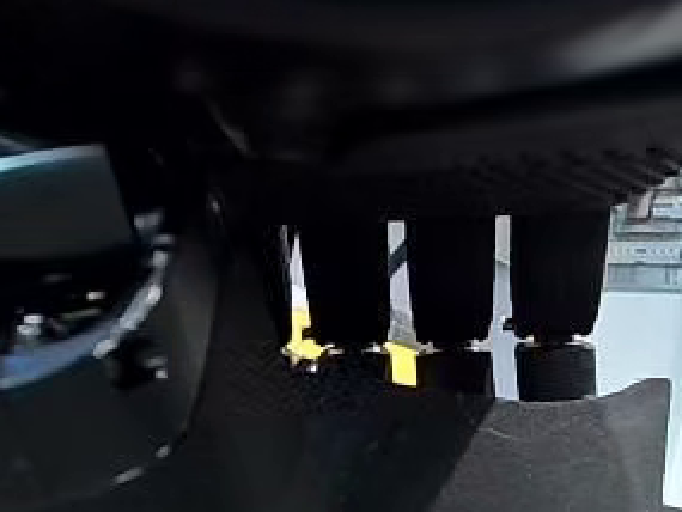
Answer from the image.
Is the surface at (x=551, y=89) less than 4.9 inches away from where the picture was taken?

yep

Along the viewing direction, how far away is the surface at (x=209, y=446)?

6.3 centimeters from the camera.

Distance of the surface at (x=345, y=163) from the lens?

Its depth is about 6.6 centimeters.

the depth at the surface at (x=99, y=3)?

Somewhere near 5.3 centimeters.

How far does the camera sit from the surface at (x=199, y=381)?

Depth: 6.2 centimeters.

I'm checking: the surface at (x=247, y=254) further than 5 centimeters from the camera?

yep

